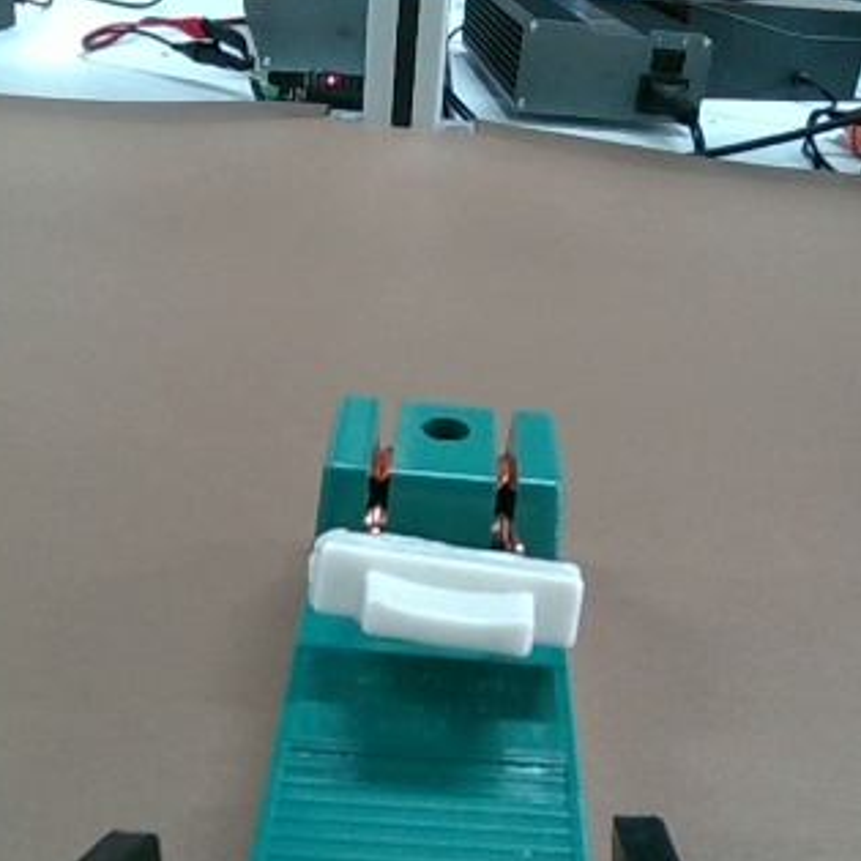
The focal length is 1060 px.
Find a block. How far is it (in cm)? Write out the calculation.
Location: (422, 750)
Edges: (276, 724), (578, 750)
Size in pixels = √((578 − 276)² + (750 − 724)²) = 303 px
Real size ≈ 4.1 cm
Distance from the camera = focal length × real size / size in pixels = 1060 × 4.1 / 303 = 14.3 cm
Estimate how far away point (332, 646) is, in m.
0.159
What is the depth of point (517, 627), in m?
0.134
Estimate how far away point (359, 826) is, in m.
0.131
